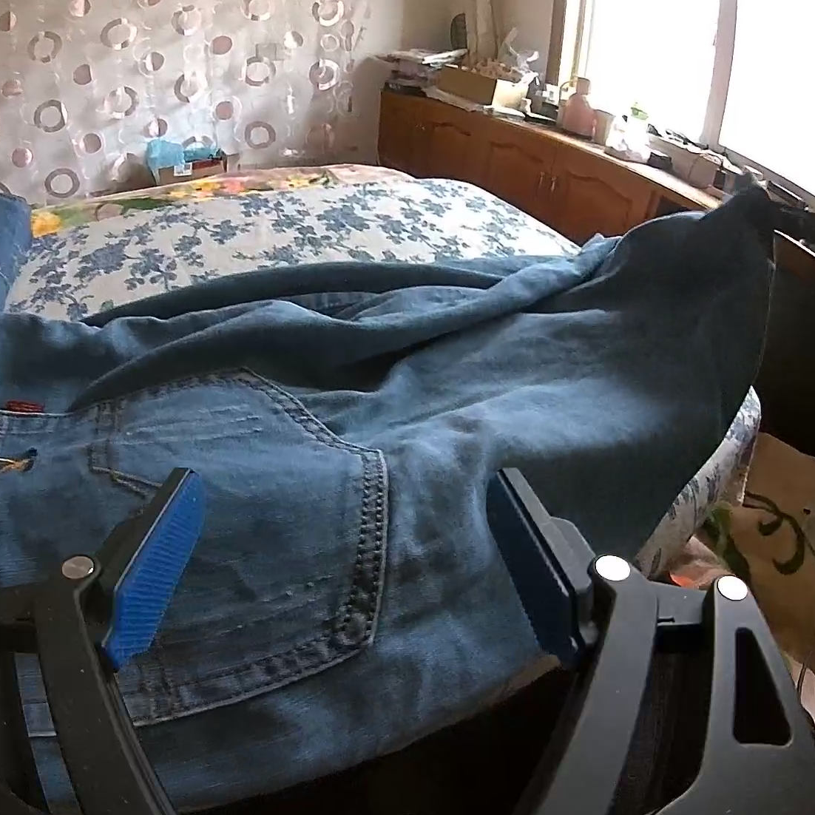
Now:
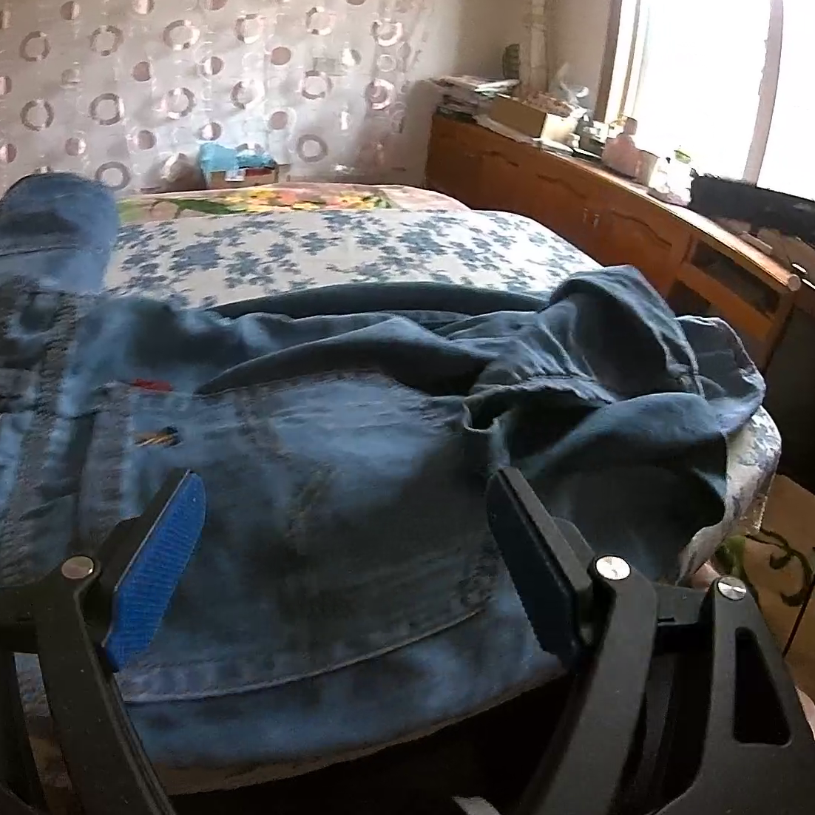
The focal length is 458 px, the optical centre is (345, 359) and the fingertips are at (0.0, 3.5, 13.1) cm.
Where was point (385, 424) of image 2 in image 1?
[246, 432]
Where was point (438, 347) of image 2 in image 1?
[326, 331]
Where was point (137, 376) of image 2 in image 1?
[9, 397]
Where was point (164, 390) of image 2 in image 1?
[34, 410]
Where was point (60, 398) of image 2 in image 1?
out of view
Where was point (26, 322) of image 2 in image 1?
out of view
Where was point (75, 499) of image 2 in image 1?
out of view
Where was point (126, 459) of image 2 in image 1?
out of view
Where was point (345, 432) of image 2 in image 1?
[195, 445]
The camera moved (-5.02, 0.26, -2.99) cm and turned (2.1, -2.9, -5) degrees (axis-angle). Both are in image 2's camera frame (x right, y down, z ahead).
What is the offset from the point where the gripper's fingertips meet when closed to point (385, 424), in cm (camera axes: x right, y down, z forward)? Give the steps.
Match in image 1: (246, 432)
Lens distortion: small
Without the rotation = (246, 432) rotated by (-2.1, 2.9, 5) degrees = (263, 441)
Shift in x = 263 - 385 = -122 px
Pixels from centre = 263 - 345 = -82 px
Depth = (focal length * move right - pixels from centre * move ahead) / shift = (458 * (-5.02) - (-82) * (-2.99)) / (-122) = (-2299.16 - 245.18) / (-122) = -2544.34 / (-122) = 20.9 cm
Right of the camera = (x - centre x) * depth / focal length = (385 - 345) * 20.9 / 458 = 1.8 cm
Down from the camera = (y - centre y) * depth / focal length = (424 - 359) * 20.9 / 458 = 3.0 cm
Offset = (right, down, depth) - fingertips = (1.8, 3.0, 20.9) - (0.0, 3.5, 13.1) = (1.8, -0.5, 7.8) cm
Would closing now pinch that exact spot? no
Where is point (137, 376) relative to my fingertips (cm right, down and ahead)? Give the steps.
Match in image 1: (9, 397)
Lens distortion: too large to triangulate
Depth by eye: about 21.8 cm
Right of the camera: about -10.6 cm
Down from the camera: about 0.9 cm
Offset = (right, down, depth) - fingertips = (-10.6, 0.9, 21.8) - (0.0, 3.5, 13.1) = (-10.6, -2.6, 8.7) cm
Would closing now pinch that exact spot? no
